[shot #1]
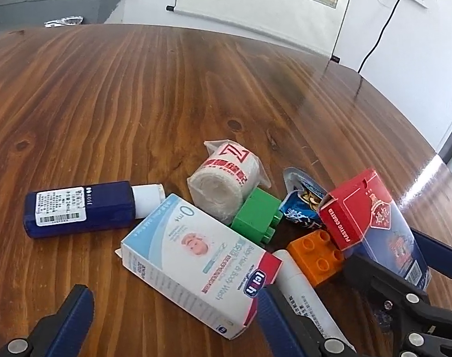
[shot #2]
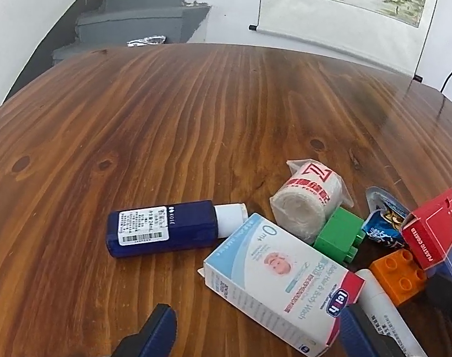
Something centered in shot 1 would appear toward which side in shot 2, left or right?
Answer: right
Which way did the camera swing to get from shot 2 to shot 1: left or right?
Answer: right
